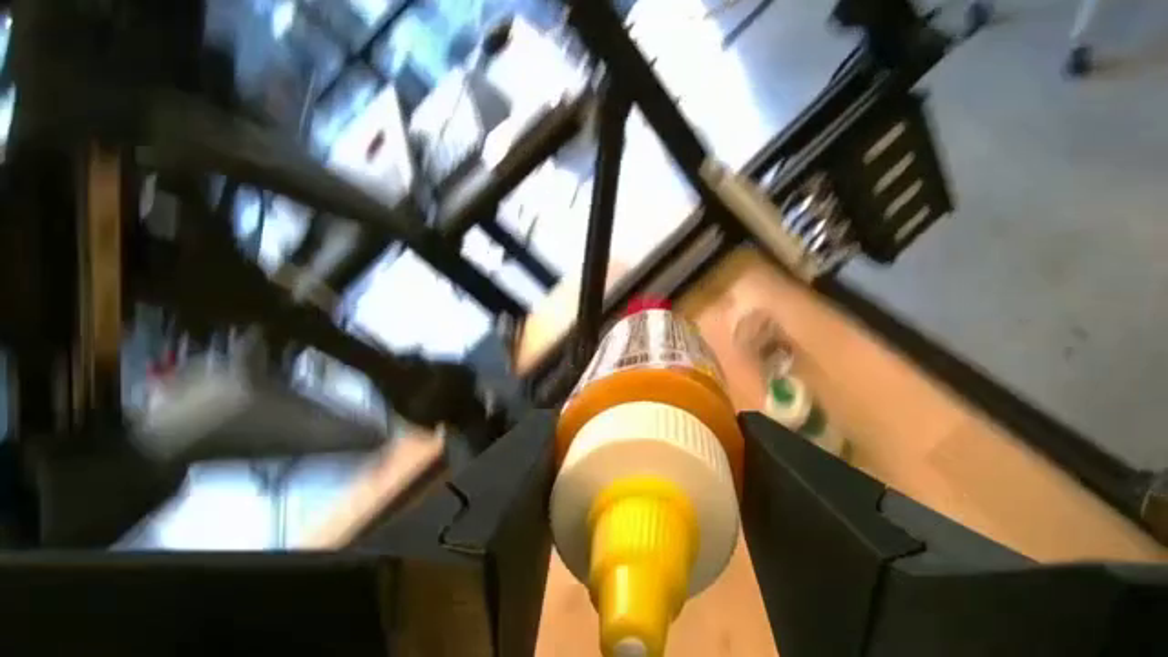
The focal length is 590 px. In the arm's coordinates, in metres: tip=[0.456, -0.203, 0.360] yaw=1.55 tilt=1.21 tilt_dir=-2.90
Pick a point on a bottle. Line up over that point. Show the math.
Bottle: at (643, 395)
Going straight down, the gripper lands at: (644, 437)
Error right in the picture ≈ 0.007 m
Error up in the picture ≈ -0.001 m
Picture right, in the arm's axes = (cos(yaw), sin(yaw)) = (cos(1.55), sin(1.55)) = (0.021, 1.000)
Picture up, in the arm's axes = (-sin(yaw), cos(yaw)) = (-1.000, 0.021)
Move = error right × picture right + error up × picture up = 0.007 × (0.021, 1.000) + (-0.001) × (-1.000, 0.021) = (0.001, 0.007) m
Goal = tip + move = (0.456, -0.203) + (0.001, 0.007) = (0.457, -0.196) m
Distance to move = √(0.001² + 0.007²) = 0.007 m
Lined up before the move (within 0.02 m)? 0.007 < 0.02, so yes
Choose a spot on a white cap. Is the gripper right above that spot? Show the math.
White cap: at (583, 477)
Going straight down, the gripper lands at: (644, 437)
Error right in the picture ≈ 0.001 m
Error up in the picture ≈ -0.019 m
Picture right, in the arm's axes = (cos(yaw), sin(yaw)) = (cos(1.55), sin(1.55)) = (0.021, 1.000)
Picture up, in the arm's axes = (-sin(yaw), cos(yaw)) = (-1.000, 0.021)
Move = error right × picture right + error up × picture up = 0.001 × (0.021, 1.000) + (-0.019) × (-1.000, 0.021) = (0.019, 0.001) m
Goal = tip + move = (0.456, -0.203) + (0.019, 0.001) = (0.475, -0.202) m
Distance to move = √(0.019² + 0.001²) = 0.019 m
Lined up (within 0.02 m)? 0.019 < 0.02, so yes
